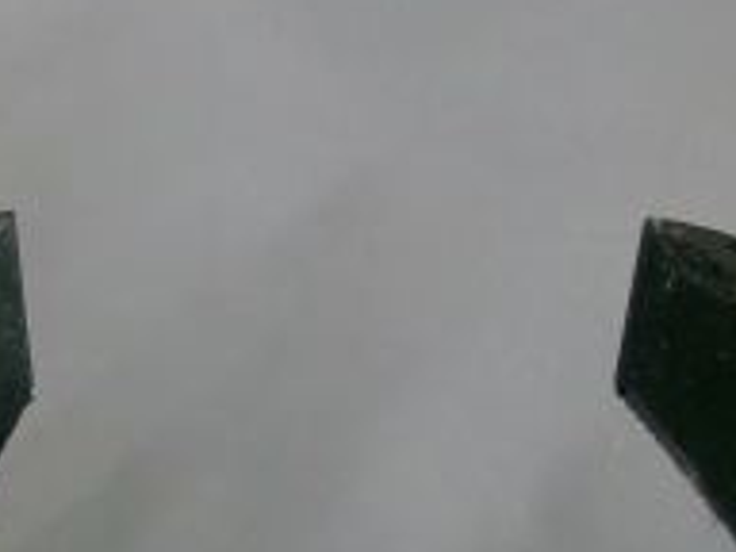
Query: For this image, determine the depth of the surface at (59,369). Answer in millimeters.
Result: Around 160 mm.
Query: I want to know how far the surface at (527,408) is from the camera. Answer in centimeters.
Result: Around 17.6 cm.
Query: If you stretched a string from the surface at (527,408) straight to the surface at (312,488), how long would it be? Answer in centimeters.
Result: Around 4.8 cm.
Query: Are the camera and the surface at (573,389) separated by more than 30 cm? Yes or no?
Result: No.
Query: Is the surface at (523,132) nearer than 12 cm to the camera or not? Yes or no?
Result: No.
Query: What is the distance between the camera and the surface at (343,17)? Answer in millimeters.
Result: Around 207 mm.
